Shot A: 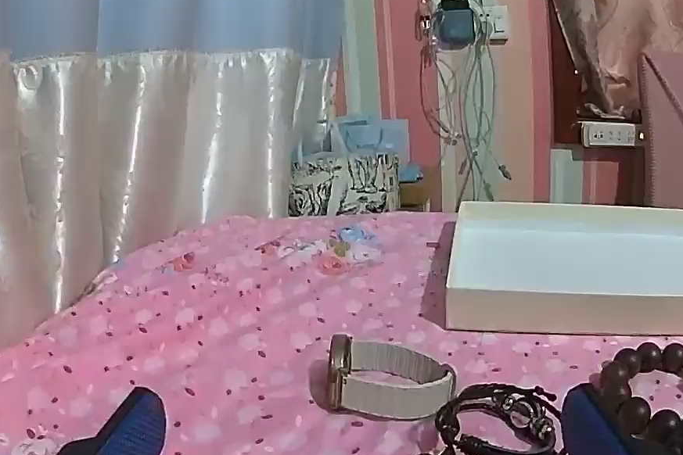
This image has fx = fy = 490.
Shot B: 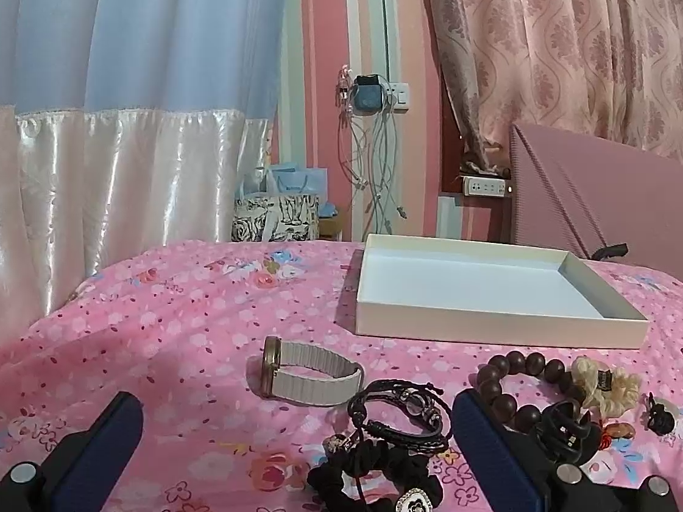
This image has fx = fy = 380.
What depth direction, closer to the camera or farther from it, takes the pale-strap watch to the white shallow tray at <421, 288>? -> Farther.
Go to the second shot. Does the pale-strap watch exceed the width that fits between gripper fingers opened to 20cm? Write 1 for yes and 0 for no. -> 0
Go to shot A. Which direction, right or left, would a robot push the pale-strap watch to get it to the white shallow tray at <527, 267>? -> Right.
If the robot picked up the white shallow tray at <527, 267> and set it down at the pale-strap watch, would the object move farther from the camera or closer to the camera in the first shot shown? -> Closer.
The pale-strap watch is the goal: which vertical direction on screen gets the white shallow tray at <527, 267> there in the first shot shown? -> Down.
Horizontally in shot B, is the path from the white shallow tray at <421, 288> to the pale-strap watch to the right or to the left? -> Left.
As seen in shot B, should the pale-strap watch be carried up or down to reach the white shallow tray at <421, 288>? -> Up.
